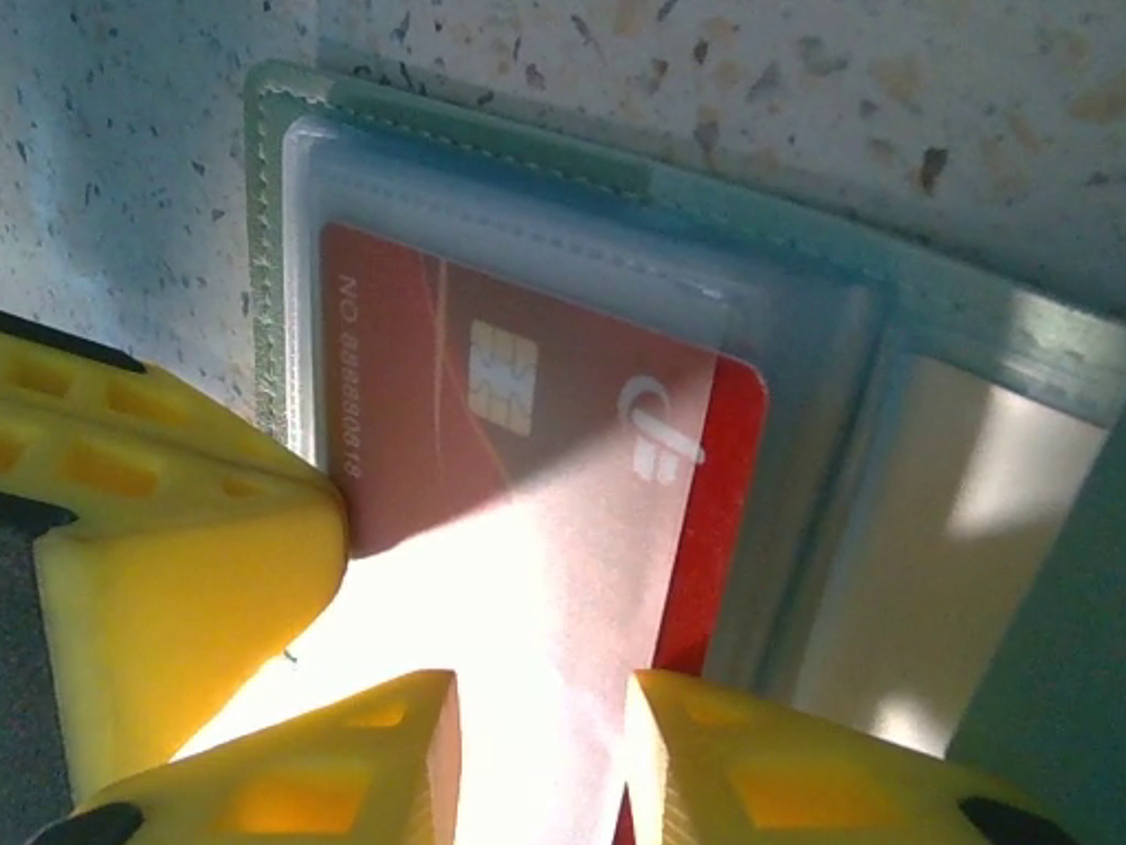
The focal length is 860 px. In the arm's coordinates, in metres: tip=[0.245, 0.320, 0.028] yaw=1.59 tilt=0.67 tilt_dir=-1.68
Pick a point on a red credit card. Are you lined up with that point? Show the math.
Red credit card: at (528, 450)
Going straight down, the gripper lands at: (579, 678)
Gap right in the picture ≈ -0.005 m
Gap up in the picture ≈ 0.028 m
Picture right, in the arm's axes = (cos(yaw), sin(yaw)) = (cos(1.59), sin(1.59)) = (-0.019, 1.000)
Picture up, in the arm's axes = (-sin(yaw), cos(yaw)) = (-1.000, -0.019)
Move = gap right × picture right + gap up × picture up = -0.005 × (-0.019, 1.000) + 0.028 × (-1.000, -0.019) = (-0.028, -0.006) m
Goal = tip + move = (0.245, 0.320) + (-0.028, -0.006) = (0.217, 0.314) m
Distance to move = √((-0.028)² + (-0.006)²) = 0.029 m
Lined up (within 0.02 m)? 0.029 ≥ 0.02, so no
